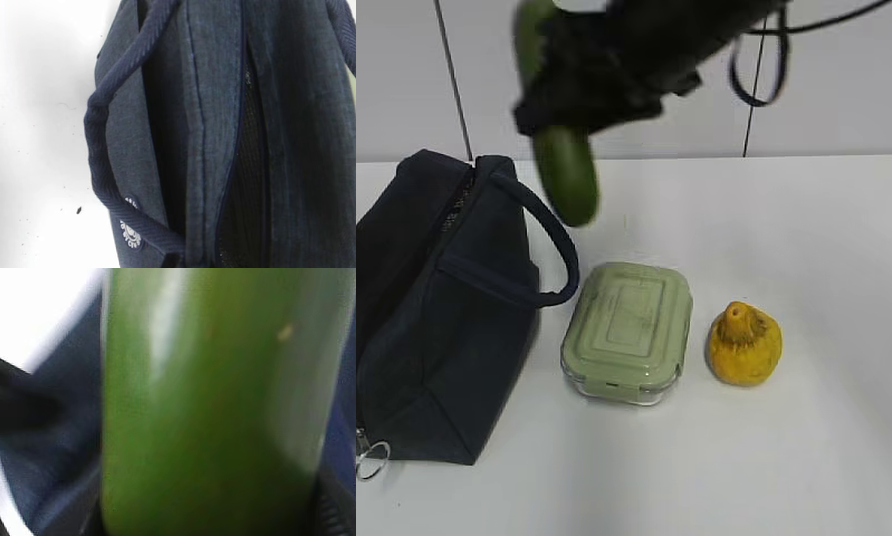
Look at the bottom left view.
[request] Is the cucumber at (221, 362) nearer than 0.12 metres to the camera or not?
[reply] yes
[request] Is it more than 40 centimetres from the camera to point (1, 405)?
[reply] no
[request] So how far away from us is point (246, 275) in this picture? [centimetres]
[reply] 6.8 centimetres from the camera.
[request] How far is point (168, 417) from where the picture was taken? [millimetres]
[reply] The depth is 77 millimetres.
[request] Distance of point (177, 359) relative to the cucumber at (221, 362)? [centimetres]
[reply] About 0.7 centimetres, straight-line.
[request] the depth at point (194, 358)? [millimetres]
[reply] 72 millimetres, roughly.
